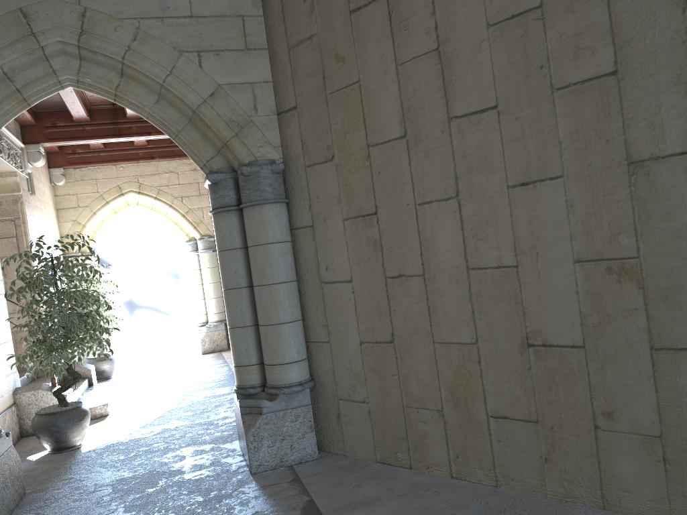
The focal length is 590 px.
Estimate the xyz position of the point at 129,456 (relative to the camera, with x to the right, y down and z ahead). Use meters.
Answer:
(-1.46, 1.17, 4.05)

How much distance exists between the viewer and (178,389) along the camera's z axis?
635 cm

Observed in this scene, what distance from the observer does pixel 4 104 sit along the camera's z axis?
10.4ft

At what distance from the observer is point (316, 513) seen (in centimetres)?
273

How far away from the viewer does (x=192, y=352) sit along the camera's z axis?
941 cm

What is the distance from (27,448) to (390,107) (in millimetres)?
3883

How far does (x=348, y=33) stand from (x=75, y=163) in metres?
6.52

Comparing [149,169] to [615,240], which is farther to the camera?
[149,169]

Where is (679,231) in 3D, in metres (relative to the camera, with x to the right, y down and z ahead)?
(1.18, -0.19, 2.08)

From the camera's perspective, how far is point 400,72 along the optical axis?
285 centimetres

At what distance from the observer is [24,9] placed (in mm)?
3062

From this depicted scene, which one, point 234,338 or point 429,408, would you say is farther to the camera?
point 234,338

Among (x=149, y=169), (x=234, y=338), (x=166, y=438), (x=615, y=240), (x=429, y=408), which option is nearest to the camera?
(x=615, y=240)

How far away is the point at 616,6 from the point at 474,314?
52.6 inches

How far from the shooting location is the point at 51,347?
4.32 metres

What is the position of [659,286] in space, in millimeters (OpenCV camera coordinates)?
(1145, 5, 2152)

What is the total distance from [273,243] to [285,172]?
1.49 feet

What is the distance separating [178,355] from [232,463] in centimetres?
591

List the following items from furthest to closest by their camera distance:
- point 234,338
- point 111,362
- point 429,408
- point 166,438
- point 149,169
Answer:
point 149,169
point 111,362
point 166,438
point 234,338
point 429,408

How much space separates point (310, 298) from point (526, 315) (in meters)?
1.39

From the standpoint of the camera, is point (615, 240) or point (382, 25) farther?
point (382, 25)

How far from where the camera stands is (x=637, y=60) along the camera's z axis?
2112mm

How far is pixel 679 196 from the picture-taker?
2.07 m
